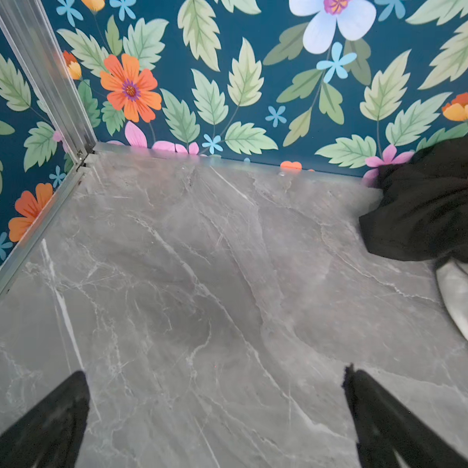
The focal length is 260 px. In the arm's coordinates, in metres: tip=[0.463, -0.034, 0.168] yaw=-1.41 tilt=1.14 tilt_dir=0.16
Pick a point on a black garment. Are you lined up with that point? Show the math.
Black garment: at (432, 220)
Going straight down, the gripper lands at: (219, 428)
Error right in the picture ~ 0.233 m
Error up in the picture ~ 0.169 m
Picture right, in the arm's axes = (cos(yaw), sin(yaw)) = (cos(-1.41), sin(-1.41)) = (0.160, -0.987)
Picture up, in the arm's axes = (-sin(yaw), cos(yaw)) = (0.987, 0.160)
Move = error right * picture right + error up * picture up = 0.233 * (0.160, -0.987) + 0.169 * (0.987, 0.160) = (0.204, -0.203) m
Target = tip + move = (0.463, -0.034) + (0.204, -0.203) = (0.667, -0.237) m
Distance to move = sqrt(0.204**2 + (-0.203)**2) = 0.288 m
Lined up (within 0.02 m)? 0.288 >= 0.02, so no
